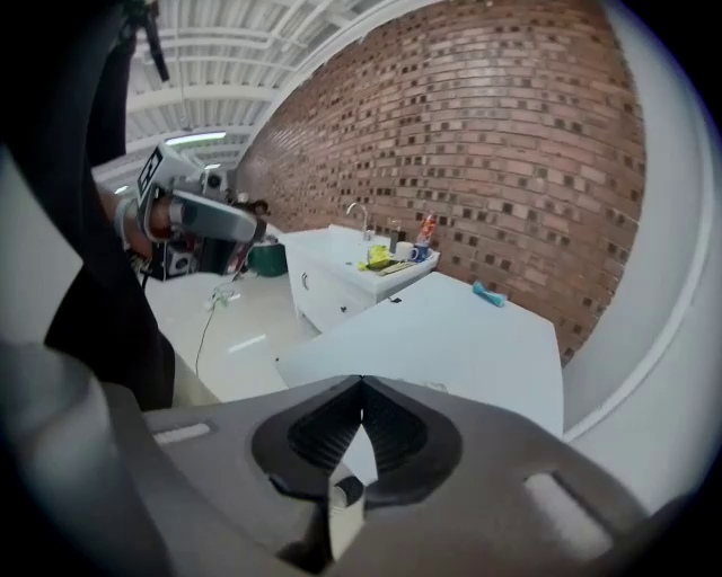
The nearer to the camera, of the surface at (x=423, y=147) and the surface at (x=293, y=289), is the surface at (x=423, y=147).
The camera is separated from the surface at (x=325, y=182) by 136.8 centimetres.
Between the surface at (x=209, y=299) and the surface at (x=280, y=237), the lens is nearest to the surface at (x=280, y=237).
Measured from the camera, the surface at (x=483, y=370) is 34.1 centimetres away.
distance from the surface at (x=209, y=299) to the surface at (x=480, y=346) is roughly 259.0 centimetres
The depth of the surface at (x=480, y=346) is 40.8 centimetres.
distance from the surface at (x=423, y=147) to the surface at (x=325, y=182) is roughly 95.6 centimetres
